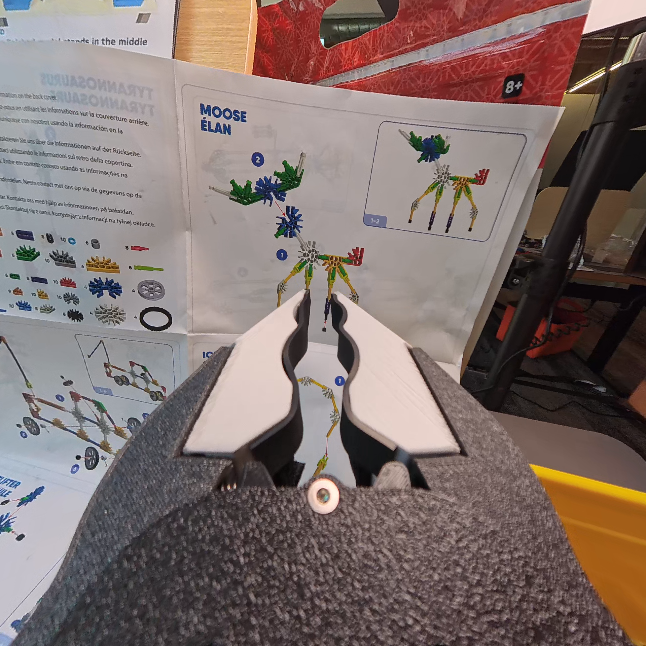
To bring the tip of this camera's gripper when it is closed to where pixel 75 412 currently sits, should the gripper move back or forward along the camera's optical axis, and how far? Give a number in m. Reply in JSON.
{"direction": "forward", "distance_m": 0.059}

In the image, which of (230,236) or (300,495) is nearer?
(300,495)

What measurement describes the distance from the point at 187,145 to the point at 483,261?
0.18 metres

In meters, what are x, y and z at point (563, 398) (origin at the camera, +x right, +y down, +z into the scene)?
(1.283, 0.401, 1.444)

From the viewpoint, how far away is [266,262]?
17.1cm

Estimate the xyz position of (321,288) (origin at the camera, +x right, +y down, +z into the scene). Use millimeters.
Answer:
(-1, -22, 175)

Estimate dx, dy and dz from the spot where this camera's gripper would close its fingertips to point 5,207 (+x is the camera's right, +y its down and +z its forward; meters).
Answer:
(-0.183, -0.052, 0.003)

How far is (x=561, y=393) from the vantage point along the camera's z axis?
58.70 inches

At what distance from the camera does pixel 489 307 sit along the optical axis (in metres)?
0.18

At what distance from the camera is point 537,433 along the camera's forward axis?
297 millimetres

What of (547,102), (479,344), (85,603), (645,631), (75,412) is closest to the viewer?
(85,603)

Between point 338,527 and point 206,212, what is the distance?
0.544 ft

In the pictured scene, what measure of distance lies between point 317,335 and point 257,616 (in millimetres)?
151

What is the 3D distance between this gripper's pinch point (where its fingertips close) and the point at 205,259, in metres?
0.08

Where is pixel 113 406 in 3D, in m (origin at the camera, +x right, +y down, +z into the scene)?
(-0.158, 0.063, 0.205)

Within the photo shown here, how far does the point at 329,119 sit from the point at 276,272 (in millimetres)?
87

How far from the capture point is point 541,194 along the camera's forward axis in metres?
1.24

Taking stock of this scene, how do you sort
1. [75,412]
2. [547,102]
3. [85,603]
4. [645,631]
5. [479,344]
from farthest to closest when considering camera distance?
[479,344] → [75,412] → [645,631] → [547,102] → [85,603]

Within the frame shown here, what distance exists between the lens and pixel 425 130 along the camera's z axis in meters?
0.14

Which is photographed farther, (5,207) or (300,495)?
(5,207)

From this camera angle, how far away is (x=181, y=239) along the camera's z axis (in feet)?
0.53

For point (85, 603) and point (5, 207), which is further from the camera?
point (5, 207)

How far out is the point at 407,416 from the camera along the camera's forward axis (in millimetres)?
72

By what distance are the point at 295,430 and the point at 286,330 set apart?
0.135 ft

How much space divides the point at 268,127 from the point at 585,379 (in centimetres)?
222.1

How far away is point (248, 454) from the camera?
0.06 m

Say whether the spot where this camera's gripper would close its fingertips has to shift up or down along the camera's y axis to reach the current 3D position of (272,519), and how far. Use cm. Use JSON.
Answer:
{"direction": "down", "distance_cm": 5.0}
